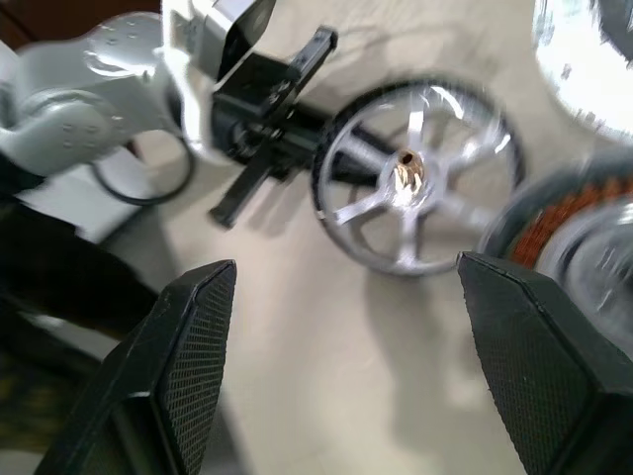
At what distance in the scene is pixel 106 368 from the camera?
6.2cm

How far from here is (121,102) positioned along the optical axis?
213 millimetres

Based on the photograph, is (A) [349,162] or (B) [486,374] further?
(A) [349,162]

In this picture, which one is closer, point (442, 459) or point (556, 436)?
point (556, 436)

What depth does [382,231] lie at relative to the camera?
20.2 cm

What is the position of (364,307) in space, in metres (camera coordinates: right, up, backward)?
(0.026, -0.033, -0.190)

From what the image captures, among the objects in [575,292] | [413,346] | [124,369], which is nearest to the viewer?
[124,369]

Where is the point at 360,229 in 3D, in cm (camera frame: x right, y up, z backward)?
(2.6, 0.5, -20.8)

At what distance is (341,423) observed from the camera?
0.557ft

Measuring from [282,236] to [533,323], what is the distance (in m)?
0.17

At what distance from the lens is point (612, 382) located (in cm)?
5.7

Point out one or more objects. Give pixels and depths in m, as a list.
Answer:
- rotor (411,179): 0.195 m

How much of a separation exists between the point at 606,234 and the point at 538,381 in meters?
0.10

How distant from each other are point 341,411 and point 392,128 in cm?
14.9

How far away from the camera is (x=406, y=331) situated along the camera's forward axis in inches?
6.92

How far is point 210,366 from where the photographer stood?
3.01 inches

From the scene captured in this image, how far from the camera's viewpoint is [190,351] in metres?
0.07

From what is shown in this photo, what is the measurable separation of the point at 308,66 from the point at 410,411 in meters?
0.17
